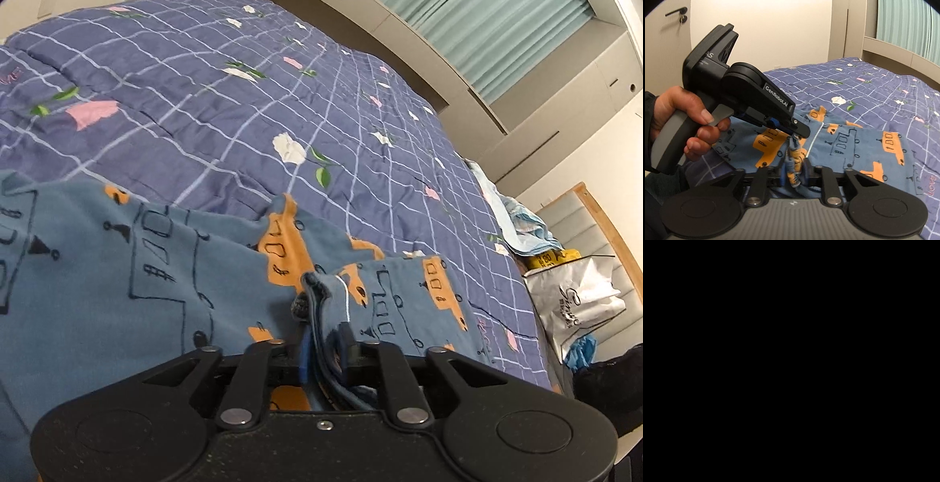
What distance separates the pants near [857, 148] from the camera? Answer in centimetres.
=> approx. 20.7 cm
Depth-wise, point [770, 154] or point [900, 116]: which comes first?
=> point [770, 154]
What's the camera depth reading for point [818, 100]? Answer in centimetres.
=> approx. 36.5 cm
